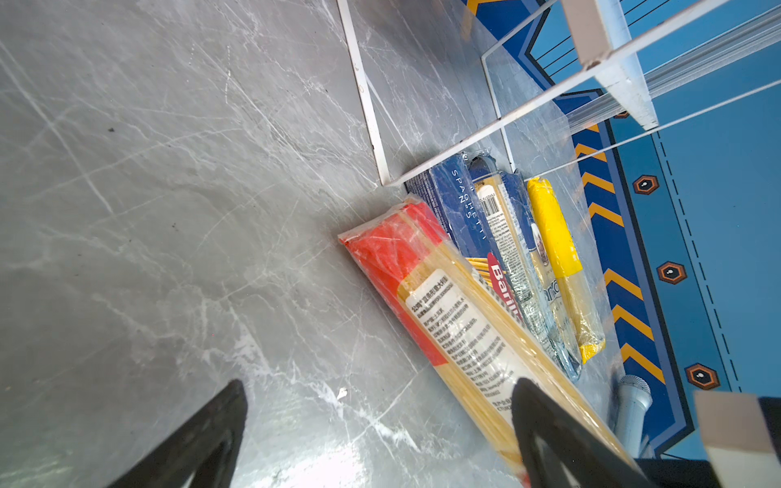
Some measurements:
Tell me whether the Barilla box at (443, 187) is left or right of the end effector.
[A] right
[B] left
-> A
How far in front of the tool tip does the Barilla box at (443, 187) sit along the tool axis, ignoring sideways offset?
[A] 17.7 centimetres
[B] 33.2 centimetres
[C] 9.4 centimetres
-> A
